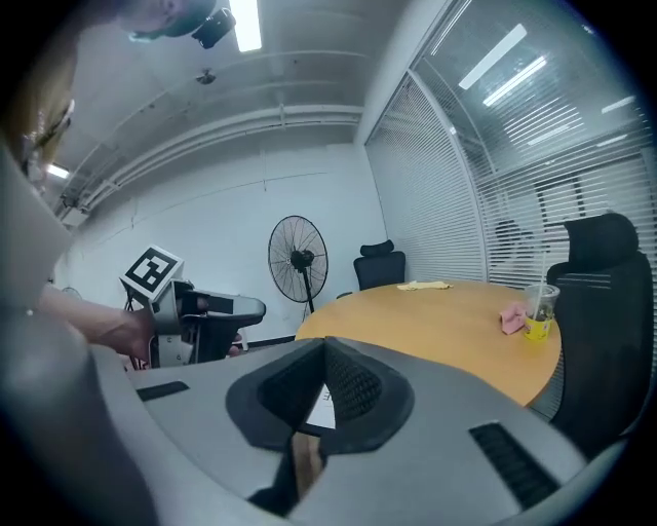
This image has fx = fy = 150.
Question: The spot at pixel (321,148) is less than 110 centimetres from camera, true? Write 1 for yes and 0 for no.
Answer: 0

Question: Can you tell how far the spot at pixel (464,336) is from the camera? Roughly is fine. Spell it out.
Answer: Thirty-two centimetres

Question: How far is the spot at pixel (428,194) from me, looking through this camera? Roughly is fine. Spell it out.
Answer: One hundred two centimetres

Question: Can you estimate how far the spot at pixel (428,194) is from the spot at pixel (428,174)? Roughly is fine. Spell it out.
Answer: Sixteen centimetres

